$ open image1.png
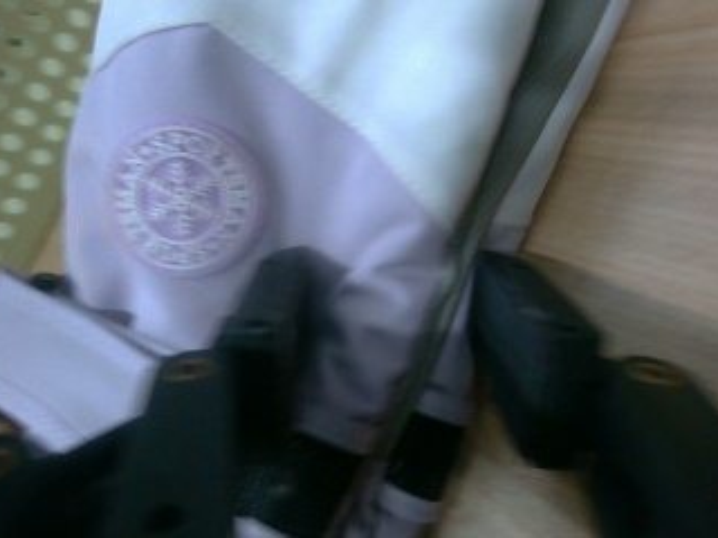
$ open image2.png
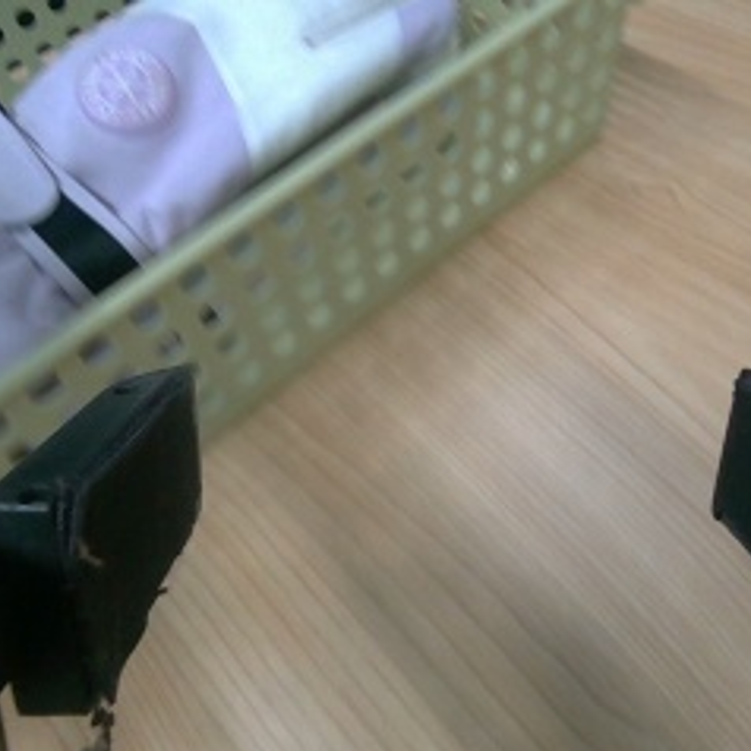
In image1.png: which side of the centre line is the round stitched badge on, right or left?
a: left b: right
a: left

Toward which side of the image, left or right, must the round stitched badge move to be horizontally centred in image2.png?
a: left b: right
b: right

